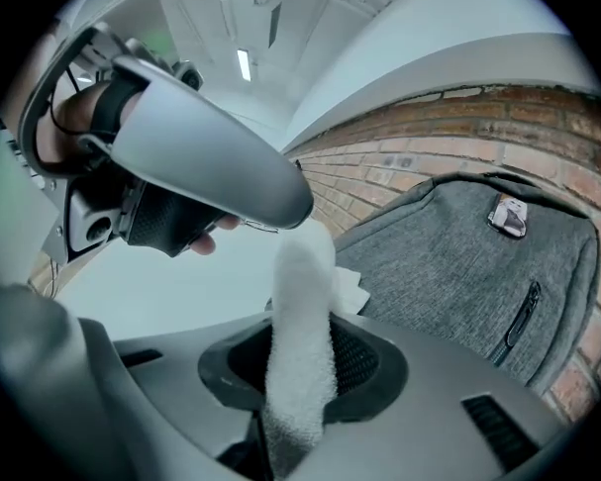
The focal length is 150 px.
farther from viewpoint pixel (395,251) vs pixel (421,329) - Pixel (395,251).
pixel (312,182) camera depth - 918 mm.
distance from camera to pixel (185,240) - 77 mm.
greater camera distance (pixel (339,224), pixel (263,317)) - Pixel (339,224).
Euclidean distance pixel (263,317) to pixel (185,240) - 70 mm.
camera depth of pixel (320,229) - 122 mm.
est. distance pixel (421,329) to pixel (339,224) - 480 mm.
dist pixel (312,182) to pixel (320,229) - 877 mm.
